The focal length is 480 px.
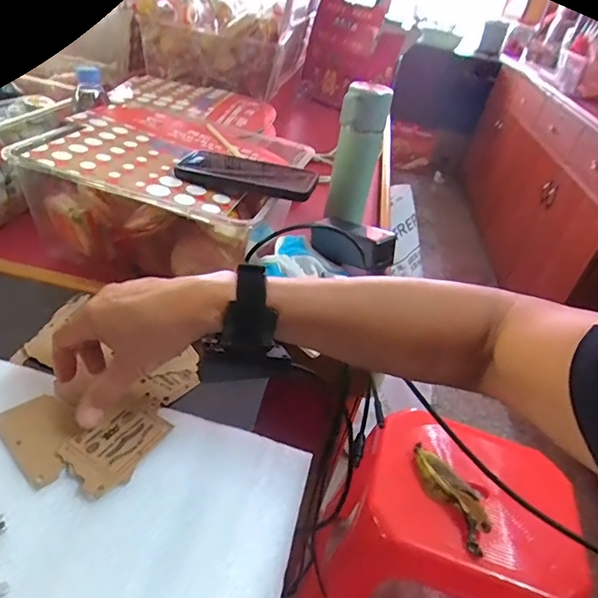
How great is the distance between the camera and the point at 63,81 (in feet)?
2.846

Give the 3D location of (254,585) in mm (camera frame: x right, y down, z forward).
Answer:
(-29, 185, 311)

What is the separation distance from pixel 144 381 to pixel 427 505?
476 mm

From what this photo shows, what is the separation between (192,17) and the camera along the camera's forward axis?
1037 mm

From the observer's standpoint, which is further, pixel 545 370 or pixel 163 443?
pixel 163 443

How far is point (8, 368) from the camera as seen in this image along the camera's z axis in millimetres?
407

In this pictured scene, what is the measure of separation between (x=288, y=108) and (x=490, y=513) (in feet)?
4.586

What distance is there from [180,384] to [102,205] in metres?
0.262

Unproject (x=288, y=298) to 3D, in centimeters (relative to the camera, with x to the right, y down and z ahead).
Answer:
(-0.8, 0.0, 34.4)

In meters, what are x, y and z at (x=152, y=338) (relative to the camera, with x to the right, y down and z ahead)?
(-0.103, 0.028, 0.338)

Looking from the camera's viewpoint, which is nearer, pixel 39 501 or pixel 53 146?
pixel 39 501

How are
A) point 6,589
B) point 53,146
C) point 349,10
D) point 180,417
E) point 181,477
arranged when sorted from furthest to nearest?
point 349,10 > point 53,146 > point 180,417 > point 181,477 > point 6,589

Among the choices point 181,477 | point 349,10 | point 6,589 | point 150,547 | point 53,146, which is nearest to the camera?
point 6,589

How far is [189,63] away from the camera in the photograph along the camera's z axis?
106.8cm

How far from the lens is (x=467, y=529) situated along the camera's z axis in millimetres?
668

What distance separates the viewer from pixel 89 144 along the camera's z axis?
1.941 ft

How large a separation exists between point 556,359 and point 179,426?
11.07 inches

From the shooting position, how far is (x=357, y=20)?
161.1 cm

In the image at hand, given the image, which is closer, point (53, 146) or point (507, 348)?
point (507, 348)

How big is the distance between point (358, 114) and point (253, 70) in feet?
1.486

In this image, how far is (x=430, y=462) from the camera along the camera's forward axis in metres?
0.744

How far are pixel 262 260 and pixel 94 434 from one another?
34.5cm

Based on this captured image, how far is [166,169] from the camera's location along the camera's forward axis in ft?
1.918
